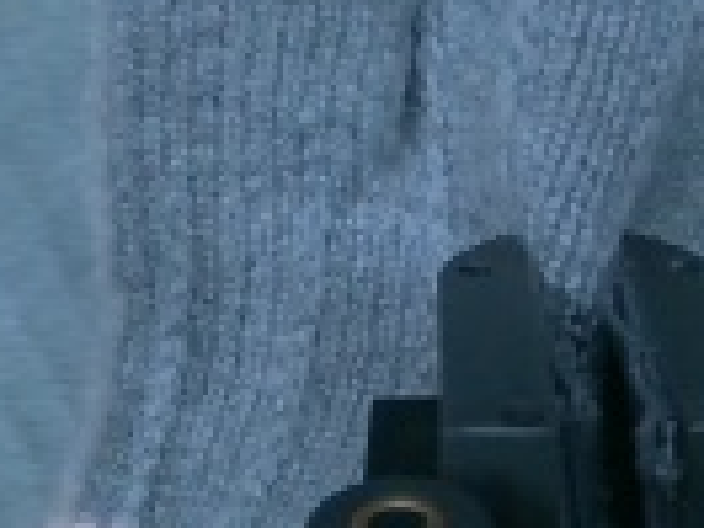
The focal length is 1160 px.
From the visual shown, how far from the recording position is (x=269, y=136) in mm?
100

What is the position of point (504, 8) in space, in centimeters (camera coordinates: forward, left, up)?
(10.0, -1.3, 2.2)

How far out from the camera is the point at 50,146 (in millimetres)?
222

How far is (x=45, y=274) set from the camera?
219 mm

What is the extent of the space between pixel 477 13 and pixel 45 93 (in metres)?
0.142

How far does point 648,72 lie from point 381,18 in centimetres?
2.3

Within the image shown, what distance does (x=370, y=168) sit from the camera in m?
0.100

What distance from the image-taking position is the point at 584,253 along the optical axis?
0.309 feet

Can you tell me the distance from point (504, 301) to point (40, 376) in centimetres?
15.5

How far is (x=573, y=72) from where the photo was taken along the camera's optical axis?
9.7 centimetres

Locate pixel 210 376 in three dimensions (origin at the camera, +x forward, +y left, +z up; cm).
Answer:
(10.4, 1.2, -1.0)

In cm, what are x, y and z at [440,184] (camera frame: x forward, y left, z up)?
(9.9, -0.8, 0.7)

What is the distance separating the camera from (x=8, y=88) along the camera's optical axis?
0.741ft

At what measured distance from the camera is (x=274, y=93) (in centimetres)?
10.0

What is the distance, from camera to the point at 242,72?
10.0 centimetres
